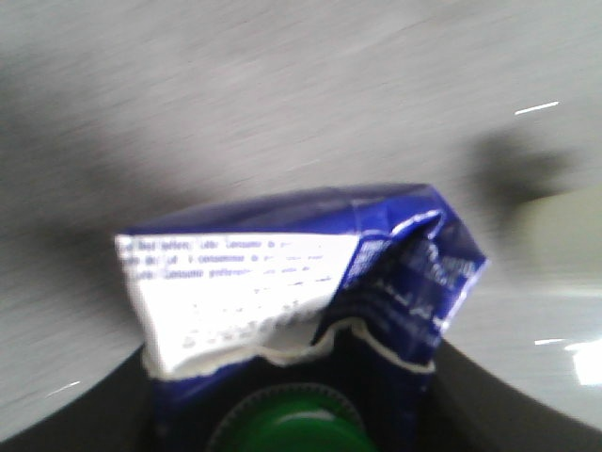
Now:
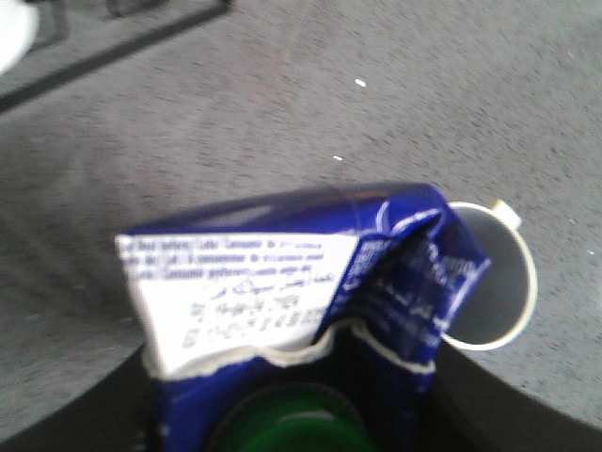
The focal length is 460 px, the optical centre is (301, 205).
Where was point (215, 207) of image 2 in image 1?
on the gripper
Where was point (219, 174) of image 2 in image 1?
[409, 101]
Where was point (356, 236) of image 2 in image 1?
moved
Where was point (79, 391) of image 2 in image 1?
hidden
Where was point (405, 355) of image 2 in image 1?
on the gripper
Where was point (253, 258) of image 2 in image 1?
moved
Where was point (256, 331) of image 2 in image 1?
moved
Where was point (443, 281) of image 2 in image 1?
on the gripper
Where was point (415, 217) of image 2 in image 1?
moved
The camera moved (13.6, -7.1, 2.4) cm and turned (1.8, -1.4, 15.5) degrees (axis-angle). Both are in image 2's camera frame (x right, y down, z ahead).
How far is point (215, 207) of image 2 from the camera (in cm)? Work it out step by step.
In image 1: it moves with the camera, so can't triangulate
Depth by eye ~ 6.8 cm
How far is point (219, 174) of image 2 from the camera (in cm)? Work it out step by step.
In image 1: (409, 101)
Lens distortion: small
Without the rotation = (409, 101) rotated by (-1.8, 1.4, -15.5) degrees = (390, 89)
Parallax in x = 390 - 219 = 171 px
Pixels from centre = 390 - 301 = 89 px
Depth = (focal length * move right - pixels from centre * move ahead) / parallax = (460 * 13.6 - 89 * 2.4) / 171 = (6256 - 213.6) / 171 = 6042.4 / 171 = 35.3 cm
